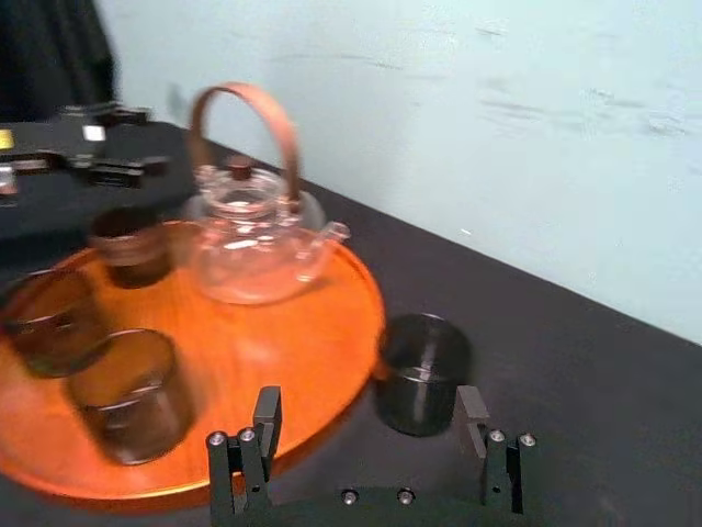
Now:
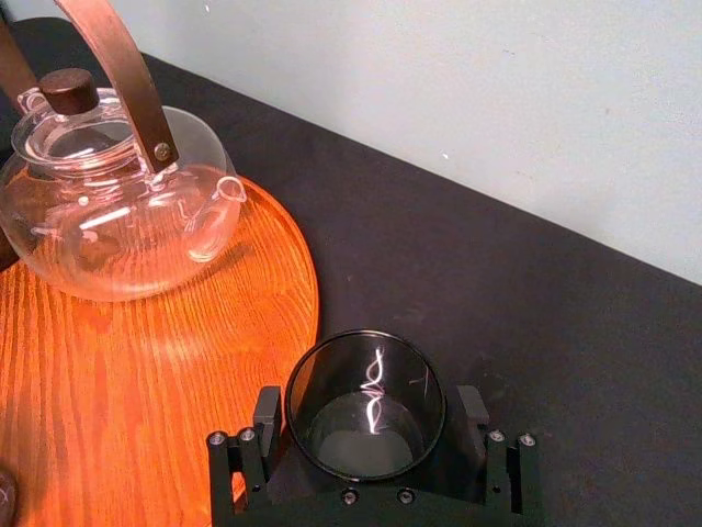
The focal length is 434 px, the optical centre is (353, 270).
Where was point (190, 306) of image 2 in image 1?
[289, 312]
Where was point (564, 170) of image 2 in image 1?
[552, 241]
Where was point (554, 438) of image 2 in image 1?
[545, 406]
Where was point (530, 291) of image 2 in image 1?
[529, 320]
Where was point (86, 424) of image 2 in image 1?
[223, 377]
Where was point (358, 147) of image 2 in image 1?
[401, 223]
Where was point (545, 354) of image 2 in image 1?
[540, 358]
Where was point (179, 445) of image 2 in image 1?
[288, 392]
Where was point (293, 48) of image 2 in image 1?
[358, 153]
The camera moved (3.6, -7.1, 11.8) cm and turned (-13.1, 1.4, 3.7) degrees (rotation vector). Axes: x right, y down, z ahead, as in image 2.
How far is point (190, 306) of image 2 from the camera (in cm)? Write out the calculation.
Match in image 1: (289, 312)
Lens distortion: small
Without the rotation = (289, 312) rotated by (13.1, -1.4, -3.7) degrees = (278, 217)
Parallax in y = 217 - 306 = -89 px
Pixels from centre = 217 - 270 = -53 px
Depth = (focal length * move down - pixels from centre * move ahead) / parallax = (434 * (-7.1) - (-53) * 11.8) / (-89) = (-3081.4 - (-625.4)) / (-89) = -2456 / (-89) = 27.6 cm
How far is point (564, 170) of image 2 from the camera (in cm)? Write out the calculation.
Match in image 1: (552, 241)
Lens distortion: small
Without the rotation = (552, 241) rotated by (13.1, -1.4, -3.7) degrees = (542, 126)
Parallax in y = 126 - 170 = -44 px
Pixels from centre = 126 - 270 = -144 px
Depth = (focal length * move down - pixels from centre * move ahead) / parallax = (434 * (-7.1) - (-144) * 11.8) / (-44) = (-3081.4 - (-1699.2)) / (-44) = -1382.2 / (-44) = 31.4 cm
